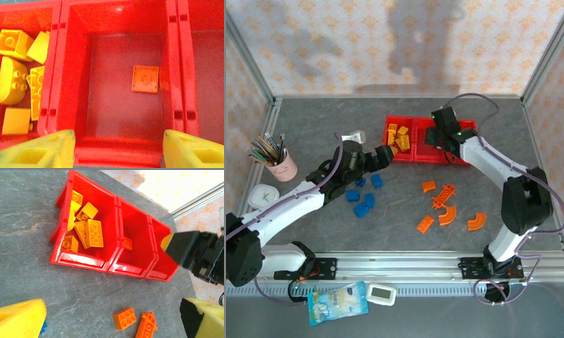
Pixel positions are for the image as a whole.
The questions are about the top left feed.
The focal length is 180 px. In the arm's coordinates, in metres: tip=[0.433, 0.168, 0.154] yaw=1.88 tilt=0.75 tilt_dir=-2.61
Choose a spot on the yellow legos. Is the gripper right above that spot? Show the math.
Yellow legos: pixel (11, 80)
Going straight down, the gripper lands at: (139, 128)
Gap right in the image ≈ -0.164 m
Gap up in the image ≈ 0.060 m
Image right, in the arm's axes = (cos(yaw), sin(yaw)) = (cos(1.88), sin(1.88)) = (-0.304, 0.953)
Image up, in the arm's axes = (-sin(yaw), cos(yaw)) = (-0.953, -0.304)
Move = gap right × image right + gap up × image up = -0.164 × (-0.304, 0.953) + 0.060 × (-0.953, -0.304) = (-0.007, -0.175) m
Goal = tip + move = (0.433, 0.168) + (-0.007, -0.175) = (0.426, -0.007) m
Distance to move = √((-0.007)² + (-0.175)²) = 0.175 m
Lined up (within 0.02 m)? 0.175 ≥ 0.02, so no
